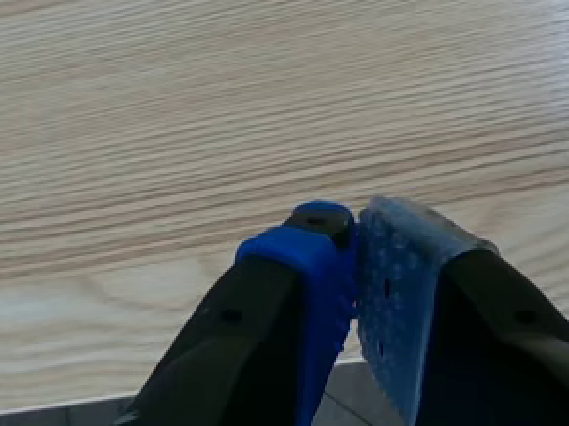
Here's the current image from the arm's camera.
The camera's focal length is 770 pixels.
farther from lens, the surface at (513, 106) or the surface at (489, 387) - the surface at (513, 106)
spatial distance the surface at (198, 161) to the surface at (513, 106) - 8.8 cm
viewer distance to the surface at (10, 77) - 23.7 cm
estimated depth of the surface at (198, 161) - 22.0 cm
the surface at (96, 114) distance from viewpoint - 22.9 cm
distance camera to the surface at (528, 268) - 19.6 cm
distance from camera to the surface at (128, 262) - 21.8 cm
